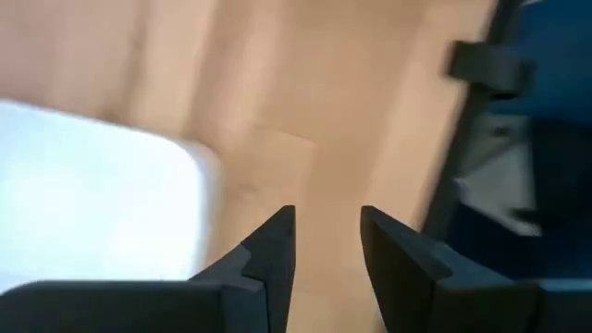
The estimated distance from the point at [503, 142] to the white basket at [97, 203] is 325 mm.
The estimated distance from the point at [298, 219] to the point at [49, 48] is 214 mm.
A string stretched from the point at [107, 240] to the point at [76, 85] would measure 116 mm.
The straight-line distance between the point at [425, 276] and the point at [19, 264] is 291 mm.
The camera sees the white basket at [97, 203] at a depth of 222 mm.
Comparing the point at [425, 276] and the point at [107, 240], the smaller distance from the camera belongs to the point at [425, 276].
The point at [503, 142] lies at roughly 246 mm from the camera.
